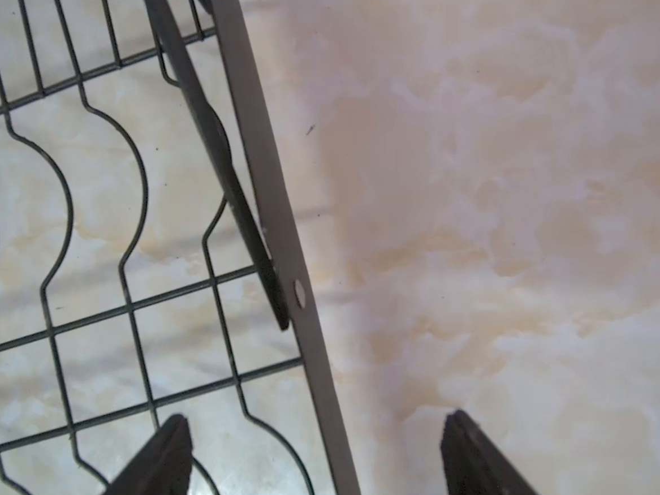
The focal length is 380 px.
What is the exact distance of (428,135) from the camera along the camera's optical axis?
0.163 m

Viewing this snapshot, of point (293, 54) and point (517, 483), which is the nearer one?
point (517, 483)

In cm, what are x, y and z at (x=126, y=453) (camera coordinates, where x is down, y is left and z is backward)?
(8.6, 9.2, -17.4)

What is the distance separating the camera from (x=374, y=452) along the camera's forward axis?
16.9 centimetres

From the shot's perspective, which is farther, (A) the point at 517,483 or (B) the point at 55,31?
(B) the point at 55,31

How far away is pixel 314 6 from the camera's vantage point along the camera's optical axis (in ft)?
0.540

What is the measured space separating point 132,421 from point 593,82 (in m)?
0.242

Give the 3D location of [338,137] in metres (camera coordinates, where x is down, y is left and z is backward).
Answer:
(-0.046, -0.003, -0.166)

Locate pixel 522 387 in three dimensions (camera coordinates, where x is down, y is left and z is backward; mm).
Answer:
(53, -79, -164)

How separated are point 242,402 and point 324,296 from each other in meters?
0.057

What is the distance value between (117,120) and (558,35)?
0.196 meters

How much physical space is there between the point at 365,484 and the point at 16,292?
0.585 feet

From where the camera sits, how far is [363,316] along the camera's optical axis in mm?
167

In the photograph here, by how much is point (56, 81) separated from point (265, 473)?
19.1cm

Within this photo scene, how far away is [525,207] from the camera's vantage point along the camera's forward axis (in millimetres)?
162

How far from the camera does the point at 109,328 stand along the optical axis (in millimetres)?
171

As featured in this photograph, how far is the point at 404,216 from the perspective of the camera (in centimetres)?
16.5

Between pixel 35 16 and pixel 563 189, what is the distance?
0.247m

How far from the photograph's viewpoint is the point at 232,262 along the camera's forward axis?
16.8cm

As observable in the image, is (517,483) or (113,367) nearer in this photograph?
(517,483)

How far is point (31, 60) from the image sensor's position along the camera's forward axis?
16.6cm
